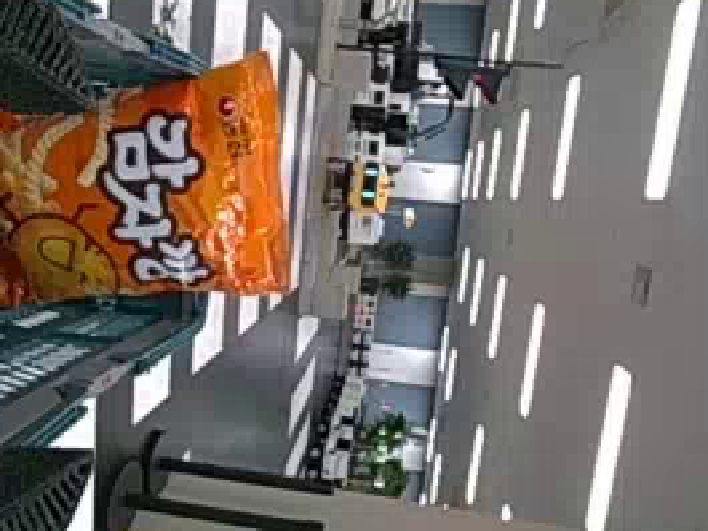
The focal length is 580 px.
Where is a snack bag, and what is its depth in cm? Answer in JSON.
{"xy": [124, 196], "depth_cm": 38.0}
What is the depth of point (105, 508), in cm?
236.1
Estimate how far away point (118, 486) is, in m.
2.396
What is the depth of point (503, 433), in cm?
707.6
